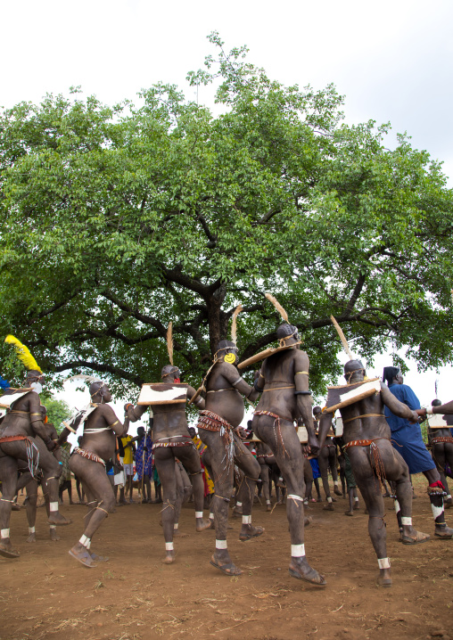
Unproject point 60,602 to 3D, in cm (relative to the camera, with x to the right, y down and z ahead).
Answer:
(-148, 251, 459)

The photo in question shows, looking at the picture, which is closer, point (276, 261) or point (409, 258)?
point (276, 261)

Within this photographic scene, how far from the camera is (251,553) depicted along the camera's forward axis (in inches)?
251

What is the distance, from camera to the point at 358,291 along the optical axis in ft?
49.4

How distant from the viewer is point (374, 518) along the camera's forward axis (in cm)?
478

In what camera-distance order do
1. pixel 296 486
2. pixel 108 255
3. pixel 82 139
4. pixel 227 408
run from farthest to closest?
pixel 82 139
pixel 108 255
pixel 227 408
pixel 296 486

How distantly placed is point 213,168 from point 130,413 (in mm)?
8459

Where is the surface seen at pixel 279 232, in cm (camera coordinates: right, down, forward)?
(140, -232, 1361)

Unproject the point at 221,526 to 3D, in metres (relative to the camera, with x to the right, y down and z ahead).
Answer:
(-0.05, 2.16, 5.39)

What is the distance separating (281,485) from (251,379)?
6906 mm

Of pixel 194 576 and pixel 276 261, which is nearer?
pixel 194 576

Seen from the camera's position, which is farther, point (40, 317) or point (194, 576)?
point (40, 317)

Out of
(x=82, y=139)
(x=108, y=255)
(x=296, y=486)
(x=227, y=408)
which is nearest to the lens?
(x=296, y=486)

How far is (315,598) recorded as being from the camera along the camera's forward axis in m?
4.30

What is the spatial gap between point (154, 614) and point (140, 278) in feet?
32.5

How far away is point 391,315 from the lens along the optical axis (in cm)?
1680

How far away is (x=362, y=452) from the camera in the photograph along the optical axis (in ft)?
16.4

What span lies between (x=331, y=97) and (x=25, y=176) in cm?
980

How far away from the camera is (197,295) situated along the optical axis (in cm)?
1858

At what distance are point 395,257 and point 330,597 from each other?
41.6ft

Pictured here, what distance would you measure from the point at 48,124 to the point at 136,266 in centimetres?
547

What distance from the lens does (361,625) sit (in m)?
3.67

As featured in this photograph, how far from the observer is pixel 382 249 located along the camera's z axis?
15.1 metres
